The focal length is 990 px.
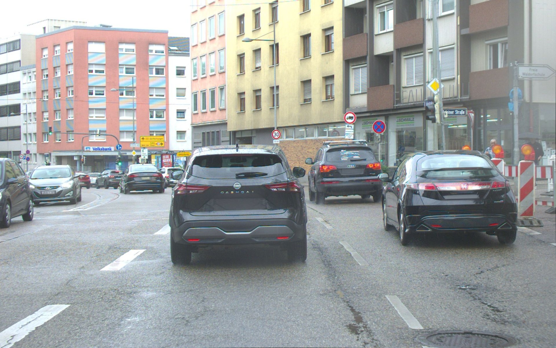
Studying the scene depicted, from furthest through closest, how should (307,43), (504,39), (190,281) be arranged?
(307,43) → (504,39) → (190,281)

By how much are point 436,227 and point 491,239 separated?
810 mm

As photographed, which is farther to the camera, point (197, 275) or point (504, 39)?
point (504, 39)

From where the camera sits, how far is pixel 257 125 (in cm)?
6991

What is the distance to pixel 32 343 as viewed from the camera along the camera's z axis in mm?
8022

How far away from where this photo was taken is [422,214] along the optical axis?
47.6 ft

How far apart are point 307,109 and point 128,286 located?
164 feet

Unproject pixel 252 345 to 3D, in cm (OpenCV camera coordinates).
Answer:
(-19, 140, 798)

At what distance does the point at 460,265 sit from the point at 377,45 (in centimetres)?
4004

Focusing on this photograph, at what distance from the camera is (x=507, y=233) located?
47.1 ft

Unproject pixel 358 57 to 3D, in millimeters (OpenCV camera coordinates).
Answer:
(4479, -6108, 54155)

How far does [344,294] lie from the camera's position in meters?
10.5

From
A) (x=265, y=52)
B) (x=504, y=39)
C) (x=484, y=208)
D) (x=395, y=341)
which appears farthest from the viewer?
(x=265, y=52)

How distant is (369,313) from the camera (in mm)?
9529

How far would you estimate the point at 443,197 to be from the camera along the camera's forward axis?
1442 cm

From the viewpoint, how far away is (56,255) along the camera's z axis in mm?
15218

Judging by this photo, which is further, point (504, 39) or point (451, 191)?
point (504, 39)

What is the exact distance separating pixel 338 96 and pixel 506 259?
44197 millimetres

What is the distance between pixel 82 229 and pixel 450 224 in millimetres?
9237

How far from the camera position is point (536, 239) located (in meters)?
15.9

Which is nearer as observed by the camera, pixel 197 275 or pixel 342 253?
pixel 197 275

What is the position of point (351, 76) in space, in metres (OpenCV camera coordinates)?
(4.20, -5.21, 55.53)

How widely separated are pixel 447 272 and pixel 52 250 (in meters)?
6.88
